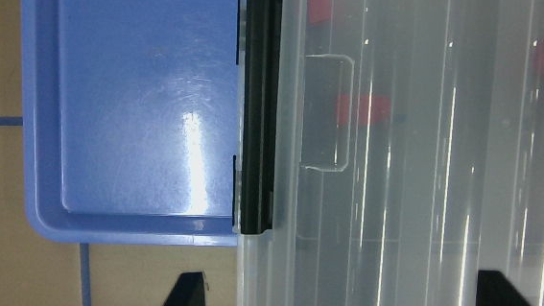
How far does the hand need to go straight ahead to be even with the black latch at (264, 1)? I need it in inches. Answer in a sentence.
The gripper's remaining advance to be level with the black latch at (264, 1) is 6.5 inches.
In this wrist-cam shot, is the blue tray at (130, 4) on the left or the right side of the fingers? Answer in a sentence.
Horizontally, the blue tray at (130, 4) is offset from the gripper to the left.
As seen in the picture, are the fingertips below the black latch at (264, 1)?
Yes.
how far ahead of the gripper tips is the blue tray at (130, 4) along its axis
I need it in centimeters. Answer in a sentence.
The gripper's remaining advance to be level with the blue tray at (130, 4) is 33.3 centimeters.
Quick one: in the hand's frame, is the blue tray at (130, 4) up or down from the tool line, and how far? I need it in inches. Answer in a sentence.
The up/down move of the end effector in its own frame that lines it up with the blue tray at (130, 4) is 5.7 inches up.
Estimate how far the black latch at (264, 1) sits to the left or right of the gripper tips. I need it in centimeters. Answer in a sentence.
The left/right displacement of the black latch at (264, 1) relative to the tool tip is 4.3 centimeters left.
